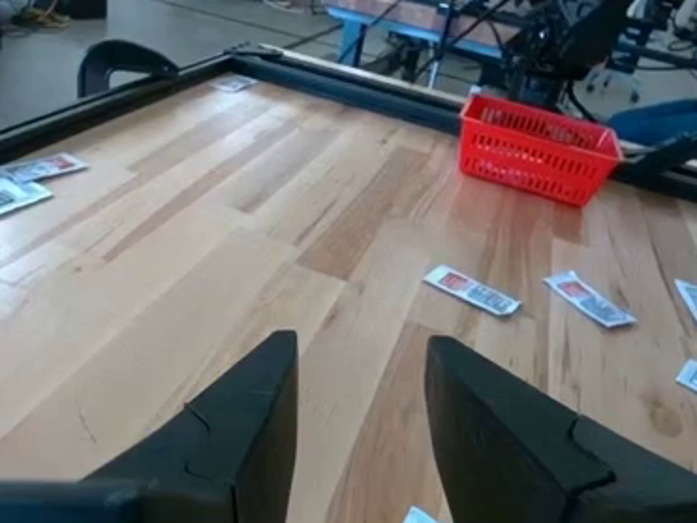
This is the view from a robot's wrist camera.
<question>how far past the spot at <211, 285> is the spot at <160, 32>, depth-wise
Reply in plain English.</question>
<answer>Depth difference is 114.9 inches.</answer>
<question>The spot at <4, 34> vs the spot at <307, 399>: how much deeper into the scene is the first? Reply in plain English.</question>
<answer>Something like 116.3 inches.</answer>
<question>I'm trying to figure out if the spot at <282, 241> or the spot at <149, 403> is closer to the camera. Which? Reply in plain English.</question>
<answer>The spot at <149, 403>.</answer>
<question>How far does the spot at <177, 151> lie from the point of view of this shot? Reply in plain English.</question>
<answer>Somewhere near 20.8 inches.</answer>
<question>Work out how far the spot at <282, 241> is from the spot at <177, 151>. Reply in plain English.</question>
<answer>Close to 6.5 inches.</answer>
